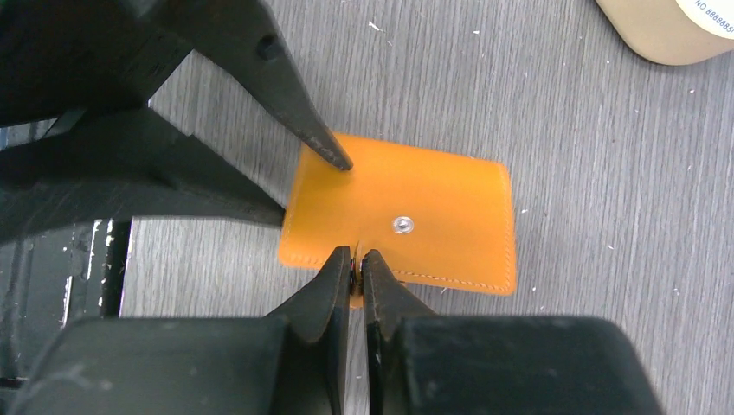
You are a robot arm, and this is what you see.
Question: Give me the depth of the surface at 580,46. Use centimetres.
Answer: ~21.1 centimetres

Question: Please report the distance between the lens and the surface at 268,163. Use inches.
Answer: ~8.0 inches

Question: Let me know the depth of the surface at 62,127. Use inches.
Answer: ~3.8 inches

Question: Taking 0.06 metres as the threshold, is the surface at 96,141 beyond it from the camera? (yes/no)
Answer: yes

